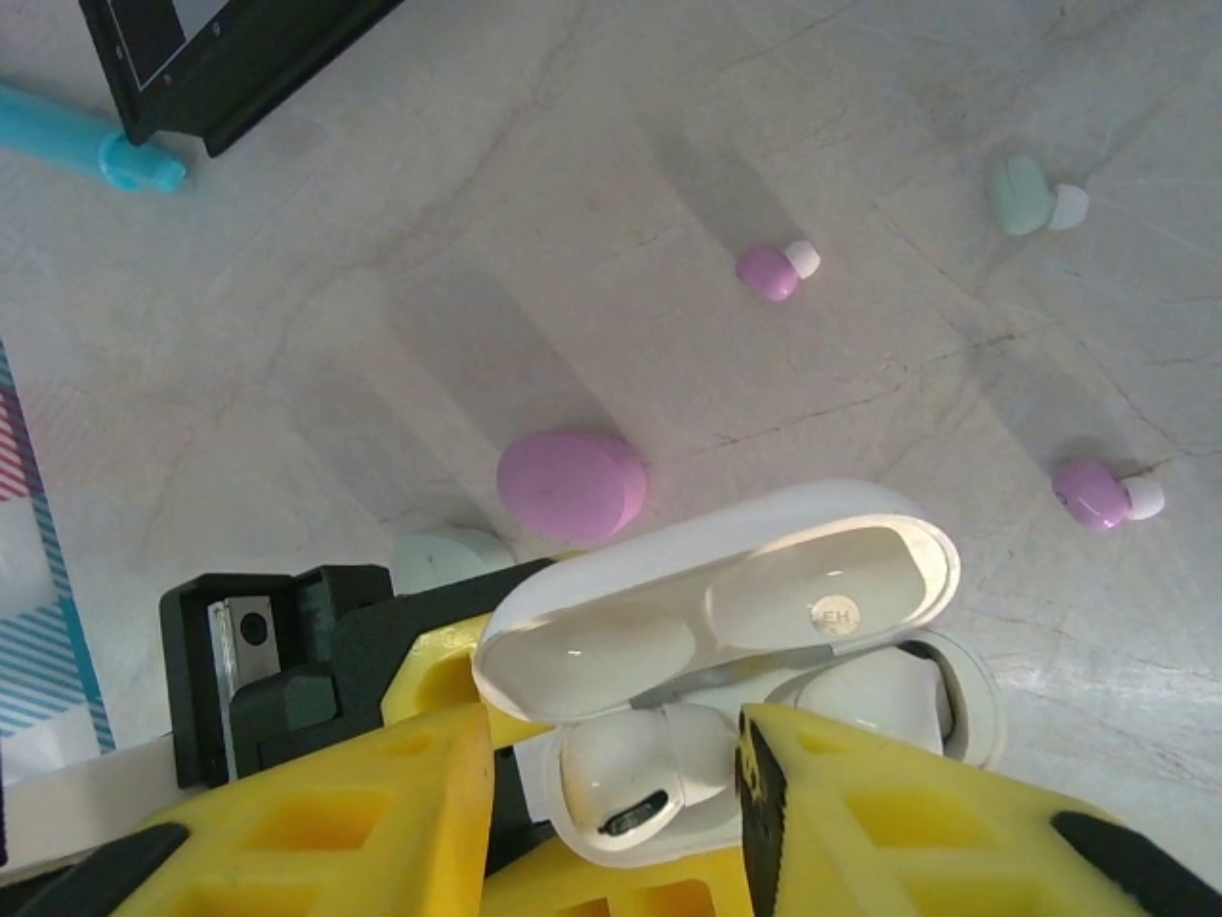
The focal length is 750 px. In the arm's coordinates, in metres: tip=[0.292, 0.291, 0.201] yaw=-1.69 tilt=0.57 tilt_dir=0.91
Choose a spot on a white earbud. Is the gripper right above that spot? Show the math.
White earbud: at (640, 774)
Where the gripper would land: (640, 717)
Gap right in the image ≈ 0.001 m
Gap up in the image ≈ -0.007 m
Image right, in the arm's axes = (cos(yaw), sin(yaw)) = (cos(-1.69), sin(-1.69)) = (-0.119, -0.993)
Image up, in the arm's axes = (-sin(yaw), cos(yaw)) = (0.993, -0.119)
Move = gap right * image right + gap up * image up = 0.001 * (-0.119, -0.993) + (-0.007) * (0.993, -0.119) = (-0.007, 0.000) m
New position = tip + move = (0.292, 0.291) + (-0.007, 0.000) = (0.285, 0.291) m
Length of the move = sqrt((-0.007)^2 + 0.000^2) = 0.007 m
Lined up (within 0.02 m)? 0.007 < 0.02, so yes
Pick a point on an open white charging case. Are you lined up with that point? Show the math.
Open white charging case: at (821, 574)
Where the gripper would land: (640, 717)
Gap right in the image ≈ 0.023 m
Gap up in the image ≈ 0.022 m
Image right, in the arm's axes = (cos(yaw), sin(yaw)) = (cos(-1.69), sin(-1.69)) = (-0.119, -0.993)
Image up, in the arm's axes = (-sin(yaw), cos(yaw)) = (0.993, -0.119)
Move = gap right * image right + gap up * image up = 0.023 * (-0.119, -0.993) + 0.022 * (0.993, -0.119) = (0.019, -0.025) m
New position = tip + move = (0.292, 0.291) + (0.019, -0.025) = (0.311, 0.266) m
Length of the move = sqrt(0.019^2 + (-0.025)^2) = 0.031 m
Lined up (within 0.02 m)? 0.031 >= 0.02, so no
